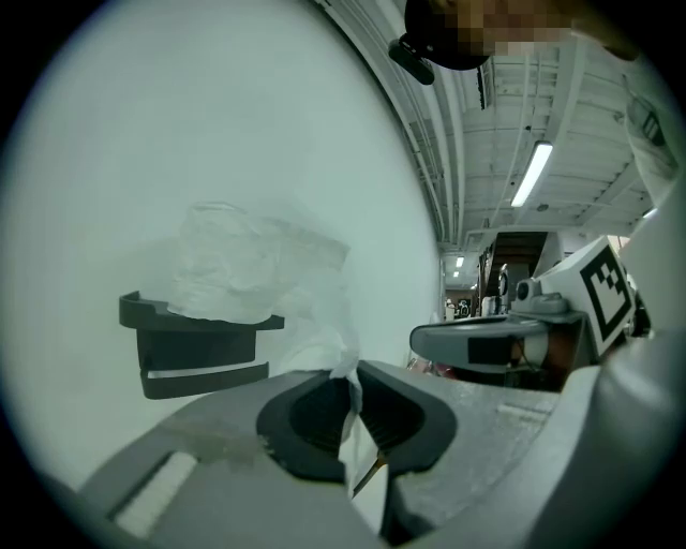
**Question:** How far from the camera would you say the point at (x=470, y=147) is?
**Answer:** 133.7 centimeters or so.

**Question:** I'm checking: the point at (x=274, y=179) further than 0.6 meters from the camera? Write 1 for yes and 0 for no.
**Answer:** 0

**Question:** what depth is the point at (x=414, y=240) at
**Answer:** That's 120.5 centimeters.

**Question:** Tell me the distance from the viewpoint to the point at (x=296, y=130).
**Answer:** Approximately 30.1 centimeters.

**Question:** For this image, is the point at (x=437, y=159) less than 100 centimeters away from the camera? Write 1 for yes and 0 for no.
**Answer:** 0

